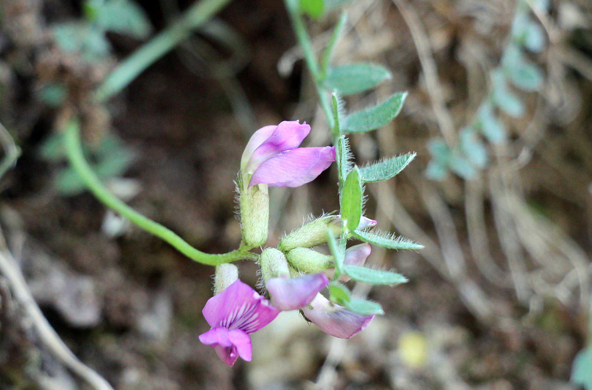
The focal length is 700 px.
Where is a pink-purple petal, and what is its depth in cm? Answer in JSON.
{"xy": [294, 167], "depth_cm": 7.9}
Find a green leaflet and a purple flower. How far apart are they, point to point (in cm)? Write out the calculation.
Green leaflet: pixel (386, 240), depth ≈ 7.6 cm
Purple flower: pixel (283, 156), depth ≈ 8.1 cm
Difference in the image plane ≈ 1.5 cm
Depth difference = 8.1 − 7.6 = 0.5 cm
Distance = √(difference in the image plane² + depth difference²) = √(1.5² + 0.5²) = 1.6 cm
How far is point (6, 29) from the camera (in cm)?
12.1
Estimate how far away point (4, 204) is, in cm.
11.8
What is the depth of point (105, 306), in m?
0.116
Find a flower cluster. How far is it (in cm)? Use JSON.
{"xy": [288, 257], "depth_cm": 7.9}
